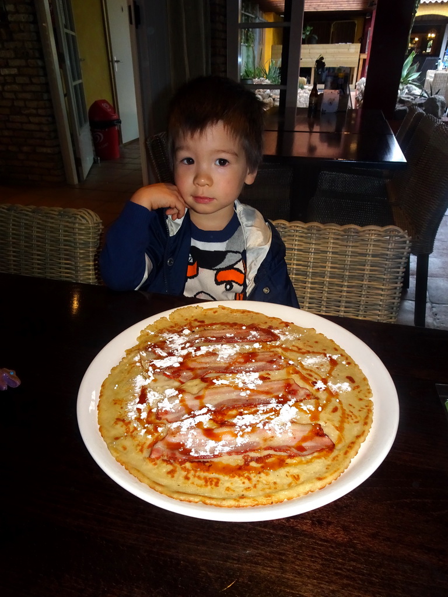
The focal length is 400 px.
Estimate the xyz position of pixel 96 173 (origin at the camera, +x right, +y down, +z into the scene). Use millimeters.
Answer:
(-1731, -1700, 5430)

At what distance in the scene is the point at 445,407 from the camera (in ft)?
2.36

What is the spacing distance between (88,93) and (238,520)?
6944 mm

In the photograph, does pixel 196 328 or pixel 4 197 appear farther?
pixel 4 197

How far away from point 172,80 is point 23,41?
1.66 metres

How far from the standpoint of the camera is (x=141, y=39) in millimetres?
3697

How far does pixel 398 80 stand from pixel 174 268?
499 cm

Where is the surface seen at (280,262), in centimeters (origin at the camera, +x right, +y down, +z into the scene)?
(18, -11, 125)

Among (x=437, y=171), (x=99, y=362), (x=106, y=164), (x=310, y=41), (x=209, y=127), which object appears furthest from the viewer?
(x=310, y=41)

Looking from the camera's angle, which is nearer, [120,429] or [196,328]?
[120,429]

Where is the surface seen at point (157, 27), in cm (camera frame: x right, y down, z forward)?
(-65, -265, 392)

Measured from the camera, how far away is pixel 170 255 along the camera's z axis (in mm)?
1316

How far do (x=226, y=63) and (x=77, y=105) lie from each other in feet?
6.44

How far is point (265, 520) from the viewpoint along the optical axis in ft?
1.73

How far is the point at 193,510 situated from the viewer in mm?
514

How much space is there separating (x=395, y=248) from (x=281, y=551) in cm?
94

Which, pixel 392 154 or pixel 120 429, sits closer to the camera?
pixel 120 429

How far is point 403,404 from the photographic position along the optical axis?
73 cm

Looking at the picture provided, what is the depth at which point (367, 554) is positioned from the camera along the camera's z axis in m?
0.49

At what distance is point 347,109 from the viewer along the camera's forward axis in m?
3.92

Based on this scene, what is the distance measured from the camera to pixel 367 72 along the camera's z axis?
16.3 ft

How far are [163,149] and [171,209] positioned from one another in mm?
1312

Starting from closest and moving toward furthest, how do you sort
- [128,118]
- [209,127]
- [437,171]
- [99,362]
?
[99,362] → [209,127] → [437,171] → [128,118]
